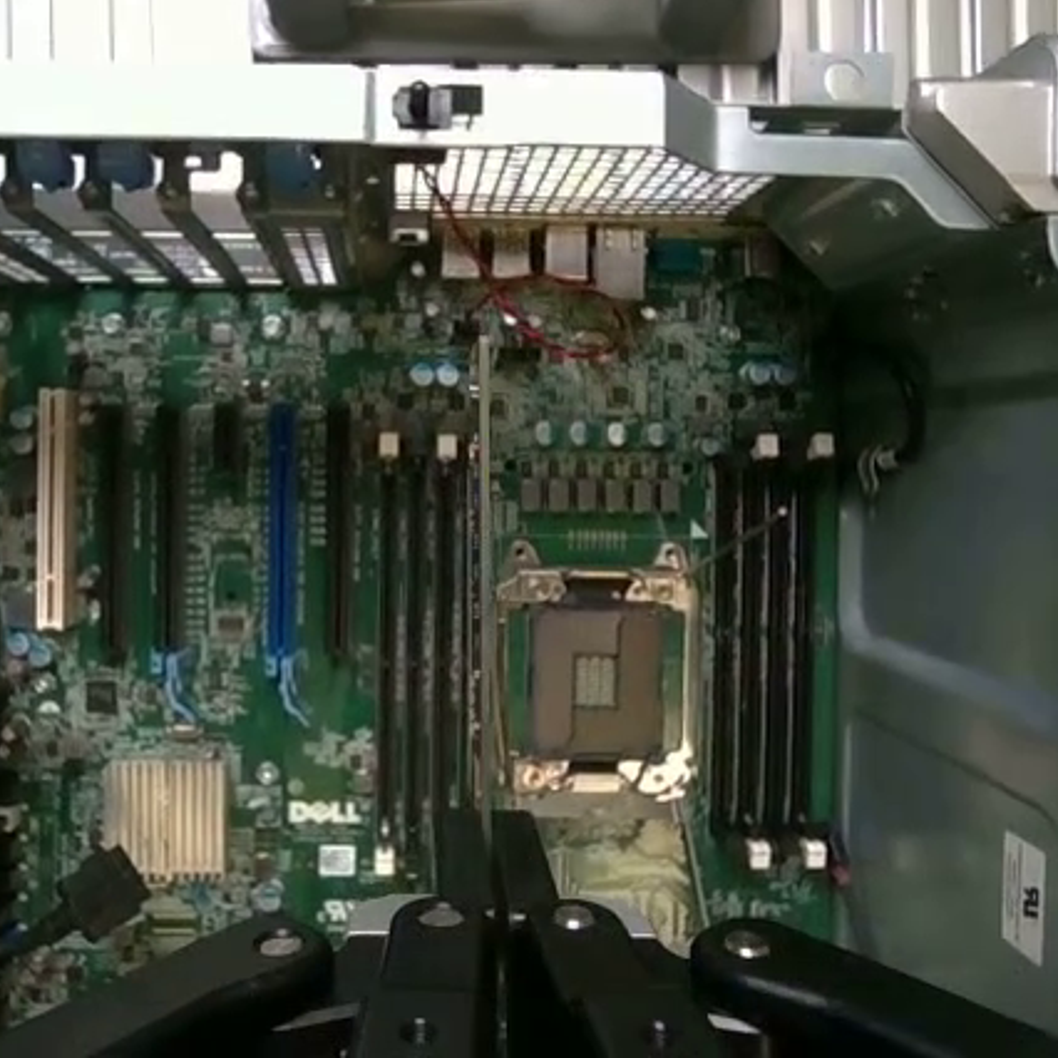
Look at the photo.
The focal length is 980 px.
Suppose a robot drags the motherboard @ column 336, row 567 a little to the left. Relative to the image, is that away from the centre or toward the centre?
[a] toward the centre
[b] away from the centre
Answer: [b] away from the centre
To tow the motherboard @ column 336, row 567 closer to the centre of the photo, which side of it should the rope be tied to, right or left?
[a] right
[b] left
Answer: [a] right
